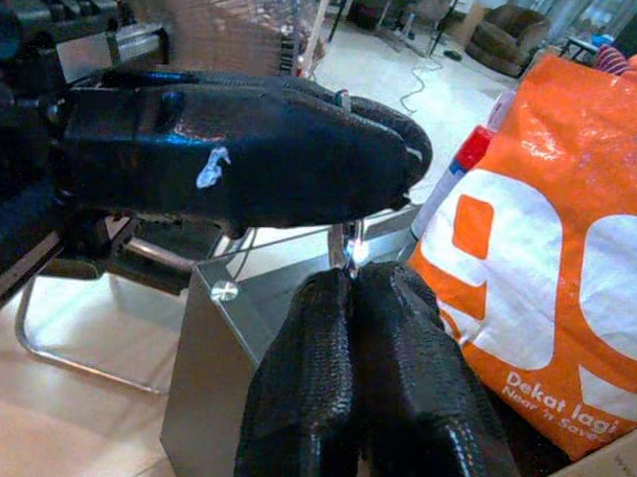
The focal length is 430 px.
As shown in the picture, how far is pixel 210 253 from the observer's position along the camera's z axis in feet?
2.411

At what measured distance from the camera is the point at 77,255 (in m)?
0.092

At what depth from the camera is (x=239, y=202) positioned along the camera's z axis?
0.069 m

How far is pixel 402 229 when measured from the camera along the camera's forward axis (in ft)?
2.330

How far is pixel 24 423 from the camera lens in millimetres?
804

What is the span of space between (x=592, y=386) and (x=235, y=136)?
45.3cm

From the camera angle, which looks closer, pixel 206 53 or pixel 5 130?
pixel 5 130

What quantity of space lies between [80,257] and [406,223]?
0.668m

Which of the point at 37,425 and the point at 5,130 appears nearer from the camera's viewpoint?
the point at 5,130

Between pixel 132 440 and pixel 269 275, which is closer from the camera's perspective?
pixel 269 275

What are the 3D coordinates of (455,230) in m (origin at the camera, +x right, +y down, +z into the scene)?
(0.156, -0.009, 0.477)

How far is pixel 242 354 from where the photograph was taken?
44.1 centimetres

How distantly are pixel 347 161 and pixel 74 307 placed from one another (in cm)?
111.4

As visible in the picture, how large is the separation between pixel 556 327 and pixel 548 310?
0.018m

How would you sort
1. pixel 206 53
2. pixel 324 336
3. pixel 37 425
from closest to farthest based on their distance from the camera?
1. pixel 324 336
2. pixel 206 53
3. pixel 37 425

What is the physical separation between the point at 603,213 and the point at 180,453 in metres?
0.715

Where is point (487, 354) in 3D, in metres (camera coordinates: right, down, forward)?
(0.185, 0.126, 0.458)

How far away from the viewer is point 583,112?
1.247 feet

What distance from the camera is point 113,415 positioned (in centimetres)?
86.1

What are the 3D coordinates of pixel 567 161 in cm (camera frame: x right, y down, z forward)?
(22.9, -7.1, 38.5)

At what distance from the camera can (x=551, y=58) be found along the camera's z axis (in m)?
0.438

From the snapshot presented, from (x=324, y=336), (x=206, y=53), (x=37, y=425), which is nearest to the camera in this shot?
(x=324, y=336)
